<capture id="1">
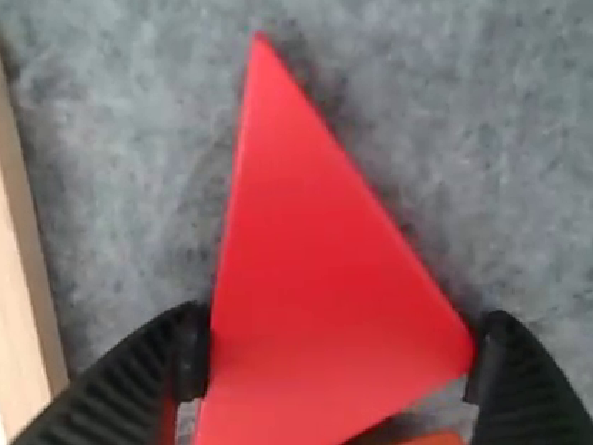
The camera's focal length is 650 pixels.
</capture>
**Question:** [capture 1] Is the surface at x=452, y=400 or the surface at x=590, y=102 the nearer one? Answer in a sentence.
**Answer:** The surface at x=590, y=102 is closer.

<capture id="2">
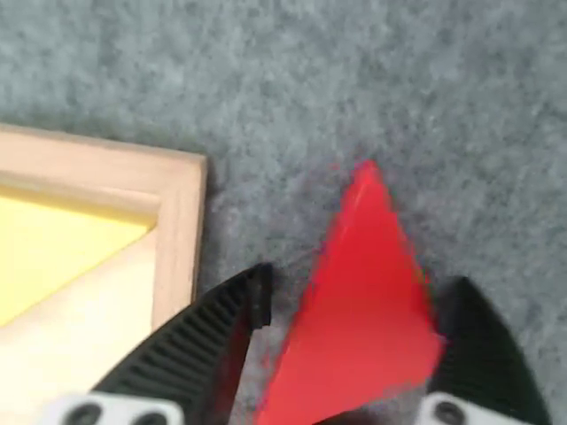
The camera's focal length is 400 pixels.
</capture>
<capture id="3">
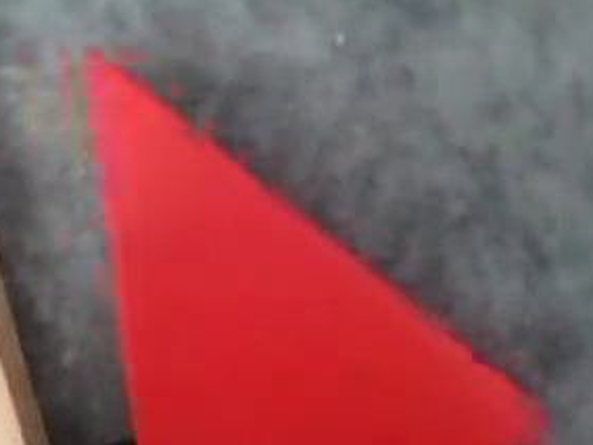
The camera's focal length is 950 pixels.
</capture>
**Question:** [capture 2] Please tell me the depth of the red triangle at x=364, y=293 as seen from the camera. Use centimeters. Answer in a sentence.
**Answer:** I'd say 11.4 centimetres.

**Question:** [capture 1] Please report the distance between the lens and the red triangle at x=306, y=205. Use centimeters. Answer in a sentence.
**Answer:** That's 10.2 centimetres.

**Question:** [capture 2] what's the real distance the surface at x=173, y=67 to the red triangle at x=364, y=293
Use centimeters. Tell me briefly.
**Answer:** About 7.9 centimetres apart.

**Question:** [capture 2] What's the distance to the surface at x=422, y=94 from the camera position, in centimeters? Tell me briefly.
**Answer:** 10.2 centimetres or so.

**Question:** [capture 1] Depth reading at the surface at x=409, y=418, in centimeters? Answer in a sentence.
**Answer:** That's 12.9 centimetres.

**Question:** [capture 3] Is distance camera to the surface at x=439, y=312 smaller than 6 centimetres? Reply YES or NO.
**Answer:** NO.

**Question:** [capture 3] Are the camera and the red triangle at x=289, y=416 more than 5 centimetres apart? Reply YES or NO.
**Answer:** YES.

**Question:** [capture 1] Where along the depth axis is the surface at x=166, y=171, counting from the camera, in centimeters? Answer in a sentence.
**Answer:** That's 10.9 centimetres.

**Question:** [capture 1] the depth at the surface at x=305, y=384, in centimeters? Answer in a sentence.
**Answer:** I'd say 11.5 centimetres.

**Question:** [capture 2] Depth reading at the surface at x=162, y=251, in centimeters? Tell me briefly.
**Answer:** Maybe 10.4 centimetres.

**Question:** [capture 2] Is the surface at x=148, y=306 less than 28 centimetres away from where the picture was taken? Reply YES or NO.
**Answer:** YES.

